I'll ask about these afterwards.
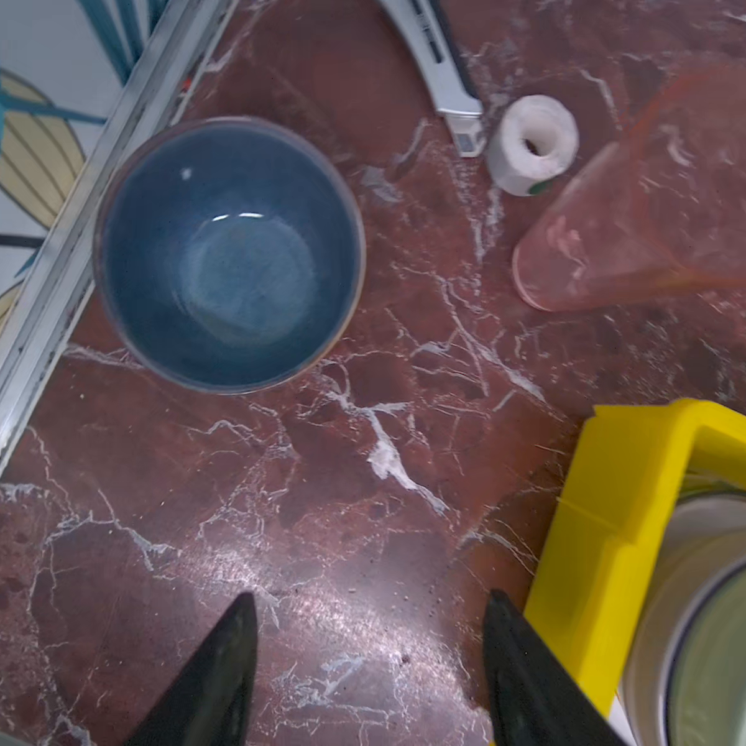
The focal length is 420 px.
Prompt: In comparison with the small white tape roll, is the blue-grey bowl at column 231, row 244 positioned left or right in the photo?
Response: left

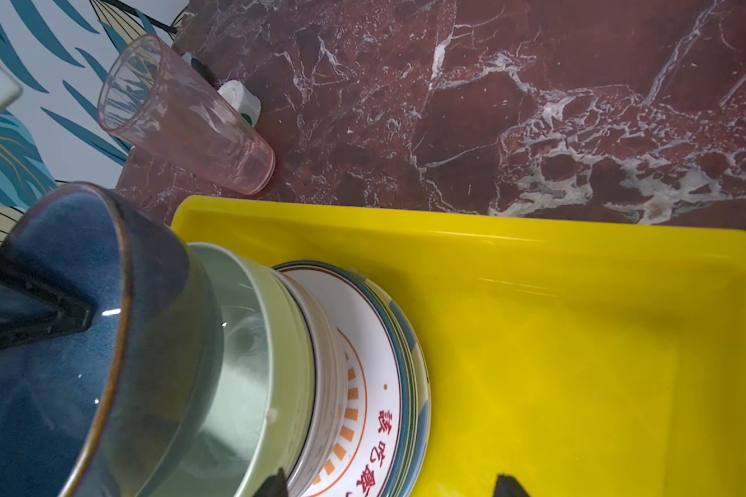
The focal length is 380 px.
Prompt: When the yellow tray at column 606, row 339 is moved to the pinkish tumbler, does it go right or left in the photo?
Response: left

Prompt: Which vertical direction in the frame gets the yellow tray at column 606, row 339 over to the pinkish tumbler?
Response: up

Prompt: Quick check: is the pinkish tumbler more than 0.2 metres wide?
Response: no

